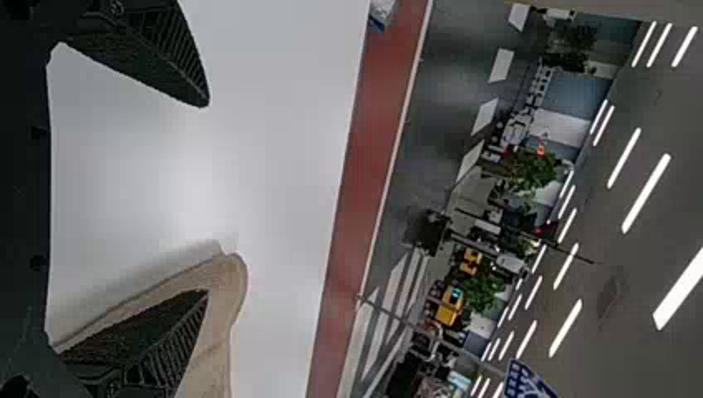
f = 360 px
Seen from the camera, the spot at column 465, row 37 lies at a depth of 3.9 meters.
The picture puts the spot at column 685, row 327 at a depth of 3.0 meters.
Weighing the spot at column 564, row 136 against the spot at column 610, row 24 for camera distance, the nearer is the spot at column 610, row 24.
